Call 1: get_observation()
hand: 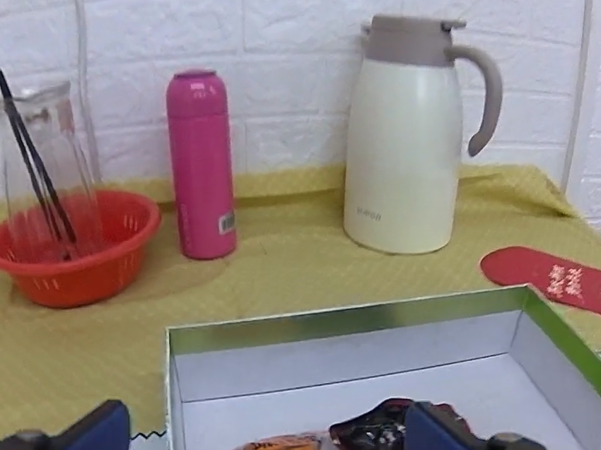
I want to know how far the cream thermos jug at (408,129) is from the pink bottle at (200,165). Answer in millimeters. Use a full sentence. The estimated distance from the pink bottle at (200,165) to the cream thermos jug at (408,129) is 215 millimeters.
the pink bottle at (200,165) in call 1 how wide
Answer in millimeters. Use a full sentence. The width of the pink bottle at (200,165) in call 1 is 62 millimeters.
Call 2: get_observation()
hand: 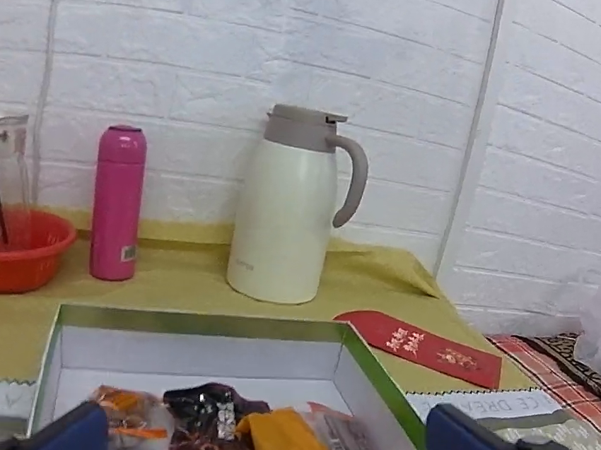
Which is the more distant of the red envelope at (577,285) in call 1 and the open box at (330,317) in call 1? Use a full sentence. As for the red envelope at (577,285) in call 1 and the open box at (330,317) in call 1, the farther away is the red envelope.
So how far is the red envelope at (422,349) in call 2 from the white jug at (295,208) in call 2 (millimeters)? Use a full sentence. The 3D distance between the red envelope at (422,349) in call 2 and the white jug at (295,208) in call 2 comes to 242 millimeters.
